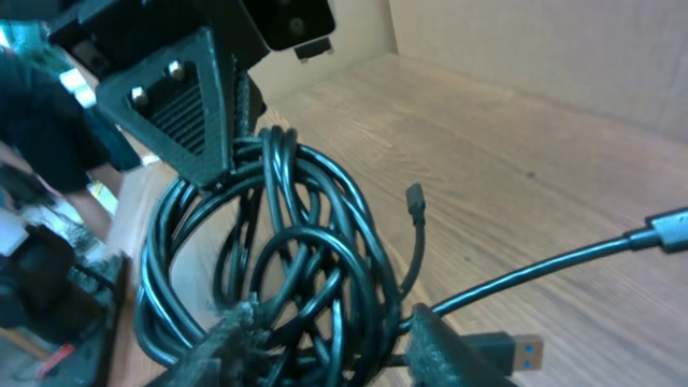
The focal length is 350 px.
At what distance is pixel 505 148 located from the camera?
0.516 meters

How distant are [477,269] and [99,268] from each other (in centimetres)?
54.3

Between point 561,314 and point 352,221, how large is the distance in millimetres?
291

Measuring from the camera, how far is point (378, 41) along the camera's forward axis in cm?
100.9

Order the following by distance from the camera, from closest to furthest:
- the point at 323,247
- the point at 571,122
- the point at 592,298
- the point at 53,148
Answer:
the point at 323,247
the point at 592,298
the point at 571,122
the point at 53,148

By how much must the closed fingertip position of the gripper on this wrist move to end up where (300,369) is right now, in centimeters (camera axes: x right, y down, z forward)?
(-1.3, 2.1, 1.4)

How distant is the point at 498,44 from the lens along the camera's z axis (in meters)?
0.641

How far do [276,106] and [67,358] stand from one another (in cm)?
70.6

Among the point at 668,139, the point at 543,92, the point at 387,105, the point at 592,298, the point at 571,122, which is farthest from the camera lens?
the point at 387,105

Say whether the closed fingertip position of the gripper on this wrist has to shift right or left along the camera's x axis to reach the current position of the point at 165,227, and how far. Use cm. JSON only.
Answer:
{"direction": "left", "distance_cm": 7.1}

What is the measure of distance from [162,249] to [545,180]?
1.480ft

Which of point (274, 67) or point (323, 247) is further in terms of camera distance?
point (274, 67)

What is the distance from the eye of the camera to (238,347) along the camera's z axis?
0.070 m

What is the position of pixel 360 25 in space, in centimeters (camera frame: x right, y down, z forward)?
(5.5, -46.3, 96.9)

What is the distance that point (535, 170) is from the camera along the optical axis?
461 mm

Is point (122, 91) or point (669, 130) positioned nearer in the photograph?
point (122, 91)

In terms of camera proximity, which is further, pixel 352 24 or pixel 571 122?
pixel 352 24

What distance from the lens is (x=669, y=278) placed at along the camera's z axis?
30.6 cm

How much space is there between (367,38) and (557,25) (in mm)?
568

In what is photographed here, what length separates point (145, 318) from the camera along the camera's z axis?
12.7 cm

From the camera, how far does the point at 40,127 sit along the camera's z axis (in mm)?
1534

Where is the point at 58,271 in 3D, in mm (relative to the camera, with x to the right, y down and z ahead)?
(-319, 91, 391)

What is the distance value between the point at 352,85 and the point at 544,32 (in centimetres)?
46.7

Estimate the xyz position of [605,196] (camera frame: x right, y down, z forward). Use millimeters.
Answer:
(301, 6, 394)

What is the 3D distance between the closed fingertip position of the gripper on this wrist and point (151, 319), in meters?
0.078

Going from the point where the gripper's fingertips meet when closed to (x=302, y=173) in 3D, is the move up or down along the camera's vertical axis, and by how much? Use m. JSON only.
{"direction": "up", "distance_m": 0.041}

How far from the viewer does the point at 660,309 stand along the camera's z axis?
289 millimetres
